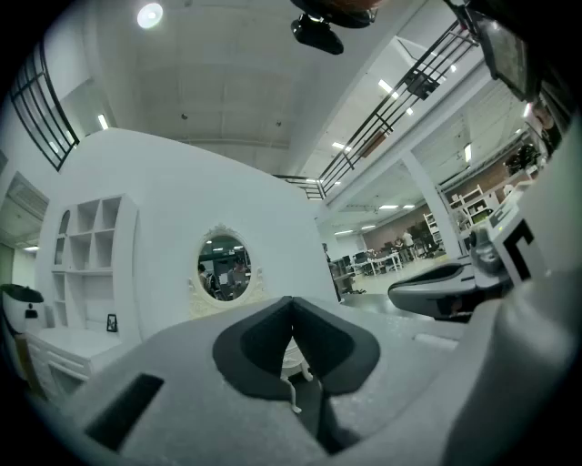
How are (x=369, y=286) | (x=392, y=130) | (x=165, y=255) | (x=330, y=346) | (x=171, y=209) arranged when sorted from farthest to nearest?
(x=369, y=286) > (x=392, y=130) > (x=171, y=209) > (x=165, y=255) > (x=330, y=346)

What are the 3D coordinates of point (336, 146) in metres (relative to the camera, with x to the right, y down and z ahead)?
(1.703, -3.164, 4.623)

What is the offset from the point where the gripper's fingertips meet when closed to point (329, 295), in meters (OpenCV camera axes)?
(0.399, 0.635, 1.235)

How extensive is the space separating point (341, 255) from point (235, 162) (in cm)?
482.1

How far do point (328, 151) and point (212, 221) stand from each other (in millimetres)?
5201

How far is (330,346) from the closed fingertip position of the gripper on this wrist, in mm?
51

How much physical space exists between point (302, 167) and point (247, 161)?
2169 millimetres

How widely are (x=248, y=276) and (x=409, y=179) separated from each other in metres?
4.802

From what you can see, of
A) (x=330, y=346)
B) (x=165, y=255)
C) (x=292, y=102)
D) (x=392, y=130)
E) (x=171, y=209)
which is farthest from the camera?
(x=292, y=102)

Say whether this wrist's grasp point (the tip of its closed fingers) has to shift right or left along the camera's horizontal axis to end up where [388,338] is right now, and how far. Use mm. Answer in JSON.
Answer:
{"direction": "right", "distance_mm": 39}

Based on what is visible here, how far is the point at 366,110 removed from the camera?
3083 mm

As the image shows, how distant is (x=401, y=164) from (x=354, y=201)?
186.4 centimetres

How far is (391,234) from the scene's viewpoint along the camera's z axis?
18.751 feet

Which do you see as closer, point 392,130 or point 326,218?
point 392,130

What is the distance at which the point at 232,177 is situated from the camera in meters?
1.398

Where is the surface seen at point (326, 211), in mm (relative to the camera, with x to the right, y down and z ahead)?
(1120, -585, 4203)

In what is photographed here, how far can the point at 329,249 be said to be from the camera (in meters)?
4.758

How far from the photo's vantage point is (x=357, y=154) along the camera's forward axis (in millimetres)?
3157

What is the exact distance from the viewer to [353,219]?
17.572ft

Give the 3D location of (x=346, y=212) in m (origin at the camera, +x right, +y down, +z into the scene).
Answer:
(1.919, -0.621, 4.598)

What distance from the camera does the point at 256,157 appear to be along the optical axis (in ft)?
16.484

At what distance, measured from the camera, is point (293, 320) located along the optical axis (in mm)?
96

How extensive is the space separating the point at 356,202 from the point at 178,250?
15.371ft

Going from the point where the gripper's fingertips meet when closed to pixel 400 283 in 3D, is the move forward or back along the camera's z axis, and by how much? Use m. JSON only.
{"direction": "forward", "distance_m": 0.025}

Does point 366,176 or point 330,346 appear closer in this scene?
point 330,346

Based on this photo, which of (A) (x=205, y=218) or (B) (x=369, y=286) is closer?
(A) (x=205, y=218)

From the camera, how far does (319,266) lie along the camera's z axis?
4.696ft
